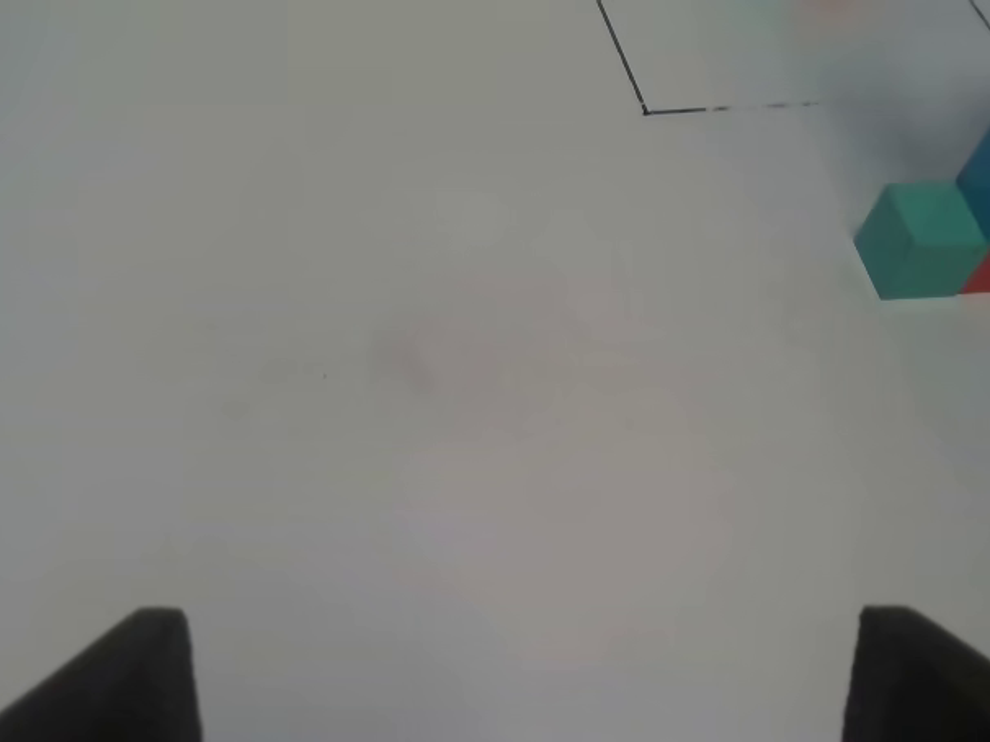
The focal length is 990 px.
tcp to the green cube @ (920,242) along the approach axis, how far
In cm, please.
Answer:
Around 34.0 cm.
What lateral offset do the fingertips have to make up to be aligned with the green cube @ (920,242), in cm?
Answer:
18.6 cm right.
